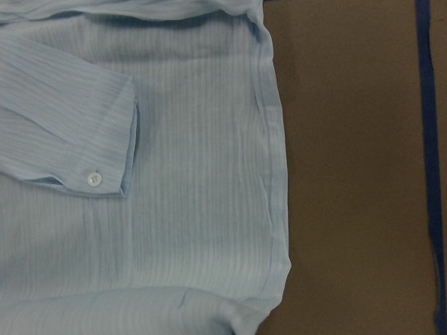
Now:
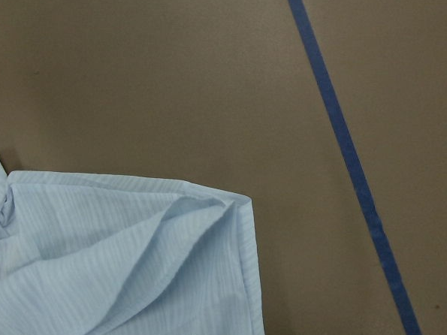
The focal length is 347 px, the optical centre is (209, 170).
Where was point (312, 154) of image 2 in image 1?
out of view
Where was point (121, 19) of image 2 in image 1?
out of view
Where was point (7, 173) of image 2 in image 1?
out of view
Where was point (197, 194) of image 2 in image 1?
out of view
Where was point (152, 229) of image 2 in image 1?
out of view
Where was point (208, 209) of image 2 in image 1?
out of view
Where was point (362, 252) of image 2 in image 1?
out of view
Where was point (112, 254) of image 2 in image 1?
out of view
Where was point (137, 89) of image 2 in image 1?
out of view
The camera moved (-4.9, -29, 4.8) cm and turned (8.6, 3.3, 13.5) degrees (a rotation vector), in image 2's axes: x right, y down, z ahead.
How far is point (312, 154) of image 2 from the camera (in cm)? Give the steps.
Same point in image 1: out of view, so can't triangulate
Depth by eye ~ 25.7 cm
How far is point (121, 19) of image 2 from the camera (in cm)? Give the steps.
Same point in image 1: out of view, so can't triangulate
Depth by eye ~ 28.4 cm
